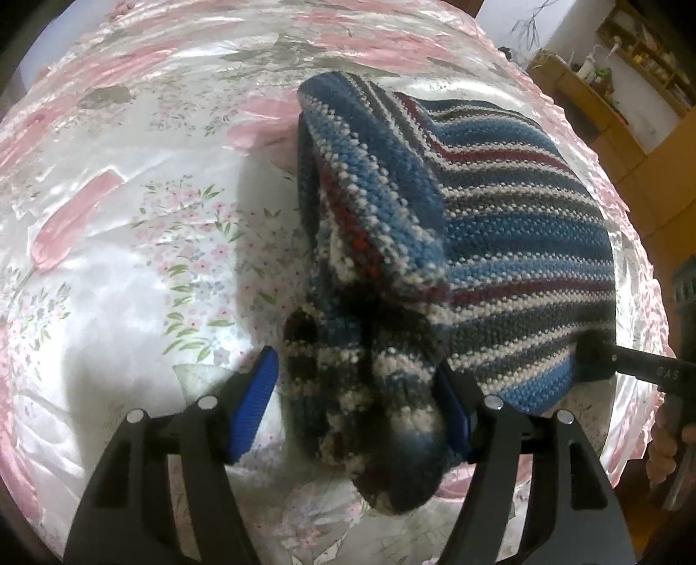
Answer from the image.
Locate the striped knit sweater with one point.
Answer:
x=513, y=244
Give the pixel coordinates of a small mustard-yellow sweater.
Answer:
small mustard-yellow sweater not visible
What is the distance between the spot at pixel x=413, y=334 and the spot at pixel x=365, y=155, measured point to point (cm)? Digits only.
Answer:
6.2
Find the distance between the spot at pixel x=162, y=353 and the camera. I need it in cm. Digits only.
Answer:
10.3
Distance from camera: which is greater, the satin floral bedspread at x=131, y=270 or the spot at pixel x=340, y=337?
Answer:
satin floral bedspread at x=131, y=270
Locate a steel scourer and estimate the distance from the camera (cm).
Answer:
can't see any steel scourer
